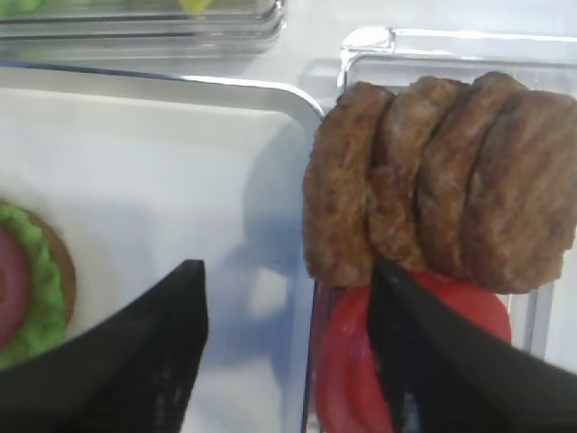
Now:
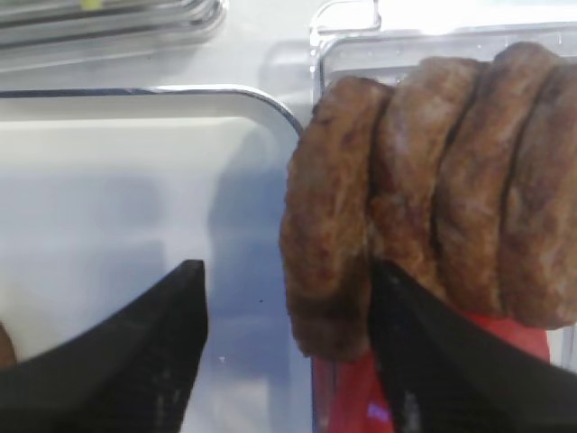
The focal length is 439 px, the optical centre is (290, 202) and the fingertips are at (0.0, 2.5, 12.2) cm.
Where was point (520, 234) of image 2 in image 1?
[478, 205]
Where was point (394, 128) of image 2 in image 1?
[393, 119]
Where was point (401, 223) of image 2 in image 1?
[391, 187]
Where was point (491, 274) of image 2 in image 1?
[455, 235]
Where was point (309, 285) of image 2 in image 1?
[320, 214]
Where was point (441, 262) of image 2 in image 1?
[419, 225]
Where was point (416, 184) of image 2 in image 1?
[404, 159]
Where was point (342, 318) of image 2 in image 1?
[340, 244]
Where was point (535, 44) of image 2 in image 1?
[504, 73]
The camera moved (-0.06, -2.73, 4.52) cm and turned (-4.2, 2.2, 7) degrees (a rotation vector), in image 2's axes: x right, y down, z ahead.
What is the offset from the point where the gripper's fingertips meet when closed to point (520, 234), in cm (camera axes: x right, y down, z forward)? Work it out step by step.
In image 1: (478, 205)
Lens distortion: small
With the camera's turn undone = (478, 205) rotated by (4.2, -2.2, -7) degrees = (456, 151)
Disparity in y = 151 − 234 = -83 px
Pixels from centre = 151 − 202 = -51 px
Depth = (focal length × move down − pixels from centre × move ahead) / disparity = (439 × (-2.73) − (-51) × 4.52) / (-83) = (-1198.47 − (-230.52)) / (-83) = -967.95 / (-83) = 11.7 cm
Right of the camera = (x − centre x) × depth / focal length = (520 − 290) × 11.7 / 439 = 6.1 cm
Down from the camera = (y − centre y) × depth / focal length = (234 − 202) × 11.7 / 439 = 0.9 cm
From the fingertips = (right, down, depth) − fingertips = (6.1, 0.9, 11.7) − (0.0, 2.5, 12.2) = (6.1, -1.6, -0.5) cm
Between the fingers? no
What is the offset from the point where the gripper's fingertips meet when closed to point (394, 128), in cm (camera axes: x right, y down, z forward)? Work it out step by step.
In image 1: (393, 119)
Lens distortion: small
With the camera's turn undone = (393, 119) rotated by (4.2, -2.2, -7) degrees = (364, 75)
Disparity in y = 75 − 128 = -53 px
Pixels from centre = 75 − 202 = -127 px
Depth = (focal length × move down − pixels from centre × move ahead) / disparity = (439 × (-2.73) − (-127) × 4.52) / (-53) = (-1198.47 − (-574.04)) / (-53) = -624.43 / (-53) = 11.8 cm
Right of the camera = (x − centre x) × depth / focal length = (394 − 290) × 11.8 / 439 = 2.8 cm
Down from the camera = (y − centre y) × depth / focal length = (128 − 202) × 11.8 / 439 = -2.0 cm
From the fingertips = (right, down, depth) − fingertips = (2.8, -2.0, 11.8) − (0.0, 2.5, 12.2) = (2.8, -4.5, -0.4) cm
Between the fingers? no
